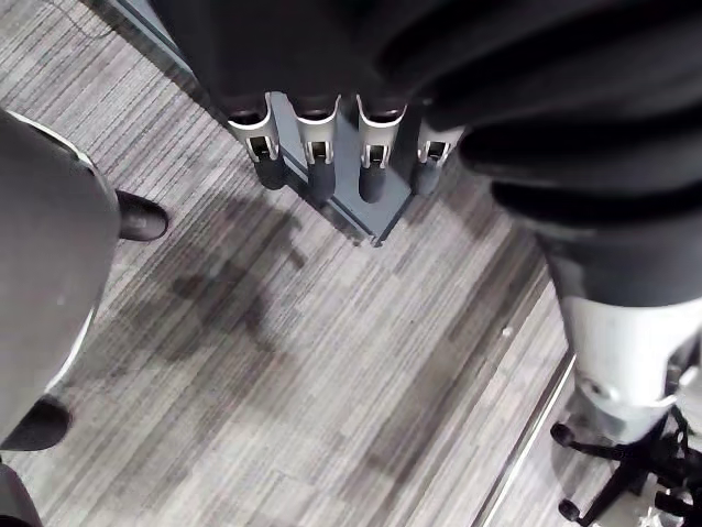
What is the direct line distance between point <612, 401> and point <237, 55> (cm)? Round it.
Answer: 15
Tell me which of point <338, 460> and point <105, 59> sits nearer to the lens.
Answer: point <105, 59>
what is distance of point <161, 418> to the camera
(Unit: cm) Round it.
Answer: 57
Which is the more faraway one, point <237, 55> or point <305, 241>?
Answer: point <305, 241>
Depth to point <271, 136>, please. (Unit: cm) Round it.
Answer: 13
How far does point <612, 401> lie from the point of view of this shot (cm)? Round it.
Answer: 11
